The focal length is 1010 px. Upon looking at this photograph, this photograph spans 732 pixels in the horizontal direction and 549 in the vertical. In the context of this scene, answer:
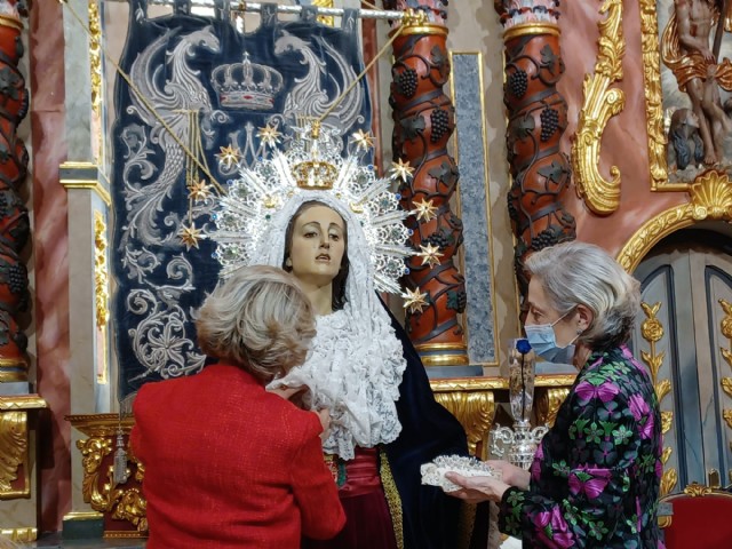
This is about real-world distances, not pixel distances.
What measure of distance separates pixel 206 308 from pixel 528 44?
3452 millimetres

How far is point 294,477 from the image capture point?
2254 millimetres

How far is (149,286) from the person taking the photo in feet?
13.6

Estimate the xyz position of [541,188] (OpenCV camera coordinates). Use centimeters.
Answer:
(90, -44, 519)

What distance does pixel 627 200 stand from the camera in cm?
557

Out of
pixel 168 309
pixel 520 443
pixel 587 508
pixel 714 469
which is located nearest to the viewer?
pixel 587 508

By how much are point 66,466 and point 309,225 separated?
2.06 metres

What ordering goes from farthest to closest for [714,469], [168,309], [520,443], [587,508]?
[714,469]
[168,309]
[520,443]
[587,508]

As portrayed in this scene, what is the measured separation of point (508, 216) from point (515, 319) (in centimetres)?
55

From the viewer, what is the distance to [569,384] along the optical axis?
16.3 feet

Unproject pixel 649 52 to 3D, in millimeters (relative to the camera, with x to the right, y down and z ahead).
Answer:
(1581, -1242, 5660)

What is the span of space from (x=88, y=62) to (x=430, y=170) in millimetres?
1703

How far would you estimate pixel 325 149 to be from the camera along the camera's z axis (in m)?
3.88

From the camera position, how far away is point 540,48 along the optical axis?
5.25 metres

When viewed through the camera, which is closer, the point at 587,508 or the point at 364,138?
the point at 587,508

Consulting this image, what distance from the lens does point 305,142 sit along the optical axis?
3.88m

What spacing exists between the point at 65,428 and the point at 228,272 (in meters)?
1.54

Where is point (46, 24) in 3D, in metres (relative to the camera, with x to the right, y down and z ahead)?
(-1.59, -1.25, 5.05)

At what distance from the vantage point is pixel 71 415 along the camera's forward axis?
4.25m

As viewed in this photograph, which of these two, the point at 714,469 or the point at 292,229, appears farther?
the point at 714,469

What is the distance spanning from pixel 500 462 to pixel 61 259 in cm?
287

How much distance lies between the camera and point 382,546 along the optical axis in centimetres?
331

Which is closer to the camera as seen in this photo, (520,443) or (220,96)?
(520,443)
